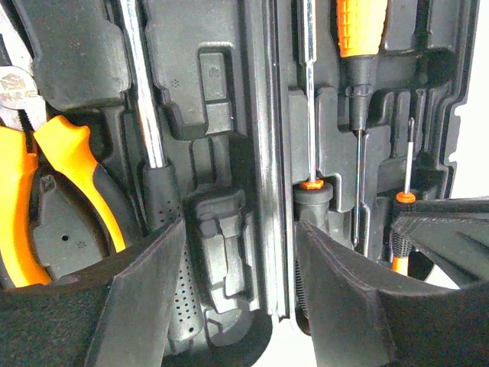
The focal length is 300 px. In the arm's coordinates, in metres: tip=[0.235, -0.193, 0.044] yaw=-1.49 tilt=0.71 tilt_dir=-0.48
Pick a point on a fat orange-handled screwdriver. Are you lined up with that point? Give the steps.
Fat orange-handled screwdriver: at (361, 17)
Going straight down, the gripper lands at: (227, 214)
Gap right in the picture ≈ 0.075 m
Gap up in the picture ≈ 0.103 m
Picture right, in the arm's axes = (cos(yaw), sin(yaw)) = (cos(-1.49), sin(-1.49)) = (0.081, -0.997)
Picture up, in the arm's axes = (-sin(yaw), cos(yaw)) = (0.997, 0.081)
Move = gap right · picture right + gap up · picture up = 0.075 · (0.081, -0.997) + 0.103 · (0.997, 0.081) = (0.109, -0.066) m
Target = tip + move = (0.235, -0.193) + (0.109, -0.066) = (0.344, -0.259) m
Length of the move = √(0.109² + (-0.066)²) = 0.127 m
Lined up (within 0.02 m)? 0.127 ≥ 0.02, so no
